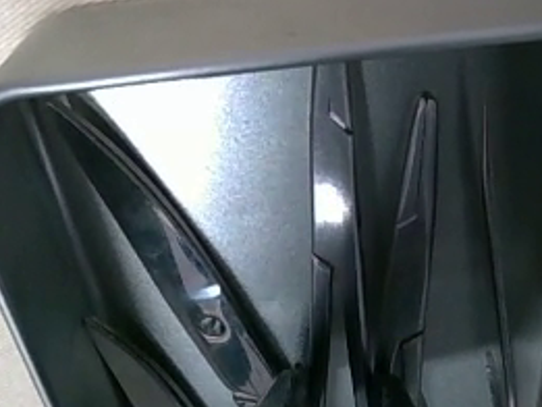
- point (165,279) depth value (cm): 14.2
- point (102,327) camera distance (cm): 14.6
- measured distance point (414,237) to point (370,405) (cm): 3.5
- point (102,327) ↔ point (464,337) distance (cm): 6.5
- range to point (464,337) (cm): 14.4
- measured distance point (212,381) to point (453,293) (cm): 4.8
- which farther point (414,237) vs point (212,381): point (212,381)
